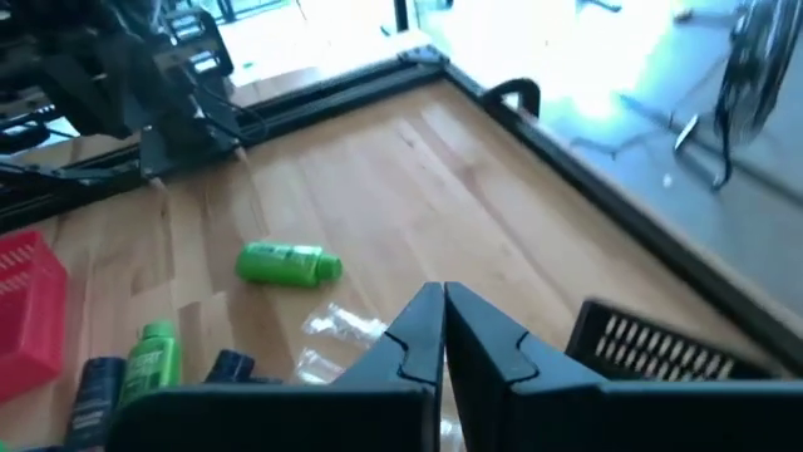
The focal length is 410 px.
Query: To slide the green bottle at (x=271, y=263) until it touches the dark blue shave butter tube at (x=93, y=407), which way, right or left, must the green bottle at (x=271, y=263) be pushed as seen in the image?
Result: Left.
Query: If you extend the line from the dark blue shave butter tube through the green bottle at (x=271, y=263) beyond the green bottle at (x=271, y=263), does it keep heading right or left horizontally?
Result: Right.
